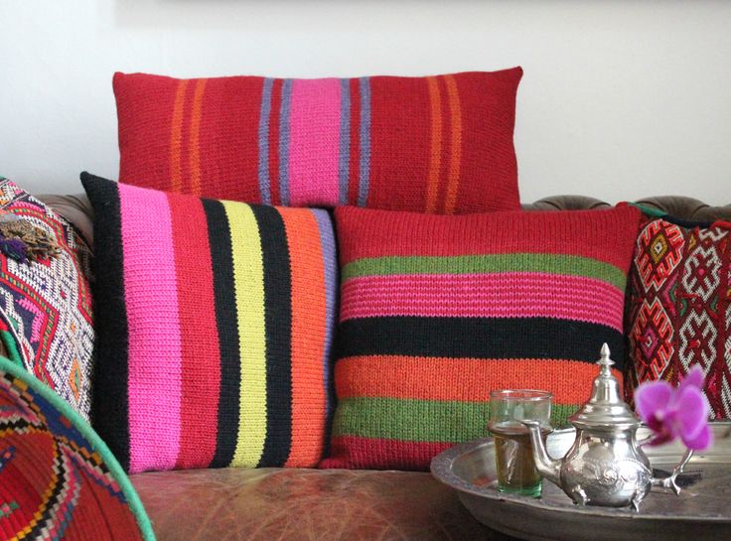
The object referred to as the tea glass is roughly 0.1 meters long.
The real-world length of the patterned kilim pillow at pixel column 326, row 139 comes to approximately 0.5 meters.
